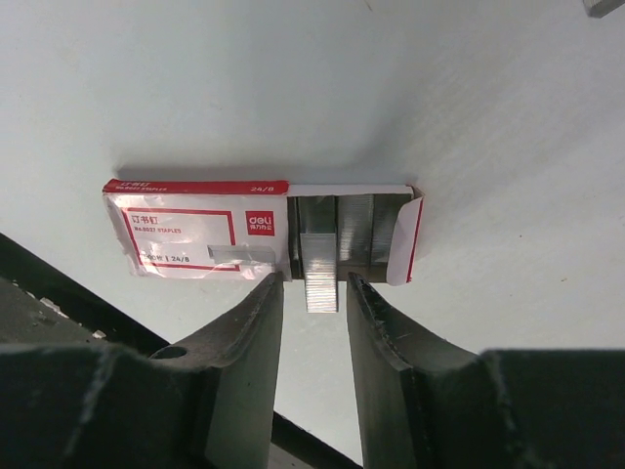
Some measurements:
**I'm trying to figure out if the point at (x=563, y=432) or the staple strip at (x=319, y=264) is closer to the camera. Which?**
The point at (x=563, y=432).

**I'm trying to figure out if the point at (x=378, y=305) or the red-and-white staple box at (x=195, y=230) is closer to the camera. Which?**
The point at (x=378, y=305).

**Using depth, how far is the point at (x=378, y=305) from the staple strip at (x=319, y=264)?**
Around 4.9cm.

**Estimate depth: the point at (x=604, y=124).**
Around 12.1cm.

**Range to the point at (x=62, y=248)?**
Around 17.0cm.

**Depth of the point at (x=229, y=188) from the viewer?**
Around 14.0cm.

